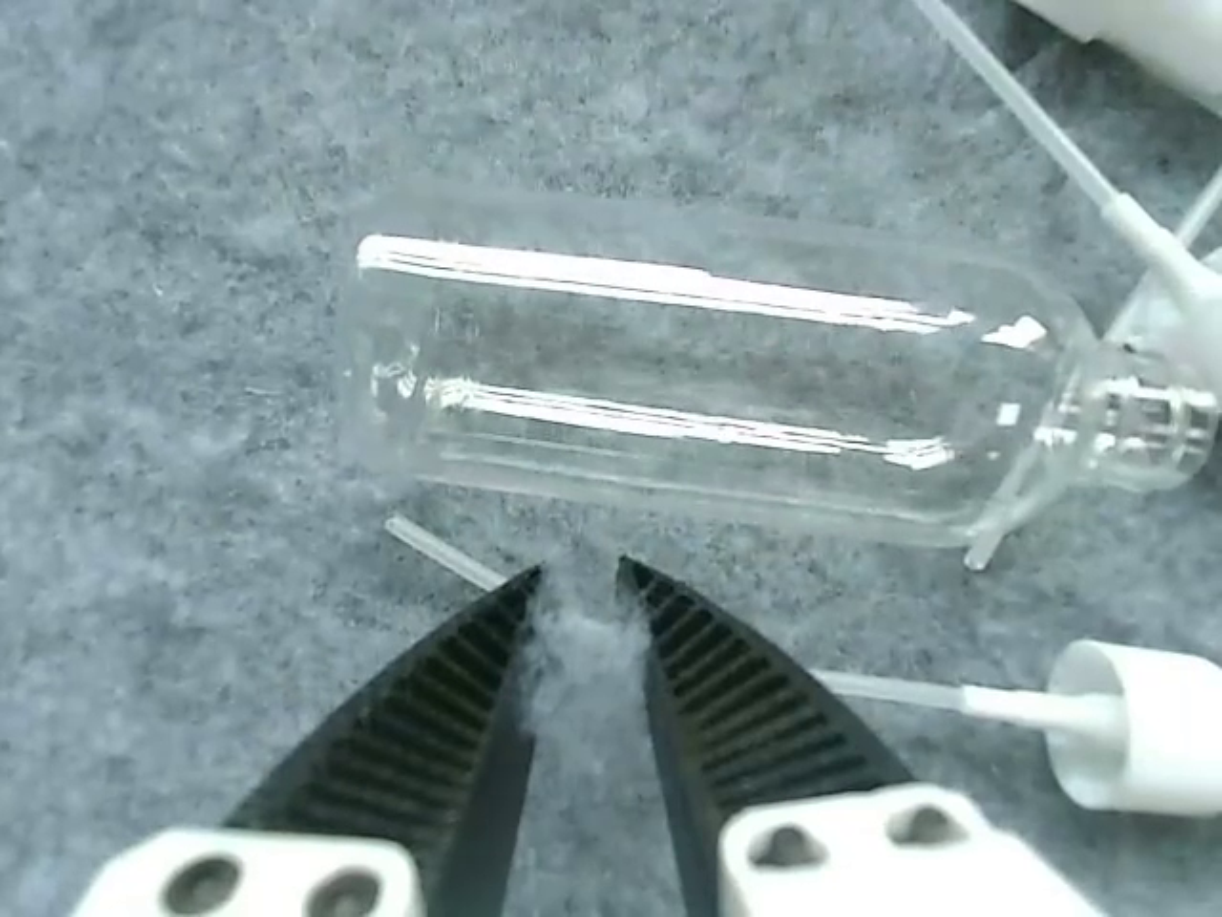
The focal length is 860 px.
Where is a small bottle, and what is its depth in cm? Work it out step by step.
Pixel: (631, 354)
Endpoints: (756, 521), (801, 228)
Size in pixels = sqrt((801 - 756)^2 + (521 - 228)^2) = 296 px
True size ≈ 4.9 cm
Depth = focal length * true size / size in pixels = 860 * 4.9 / 296 = 14.2 cm
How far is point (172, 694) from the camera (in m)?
0.140
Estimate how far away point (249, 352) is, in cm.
14.5
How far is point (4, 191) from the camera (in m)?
0.151
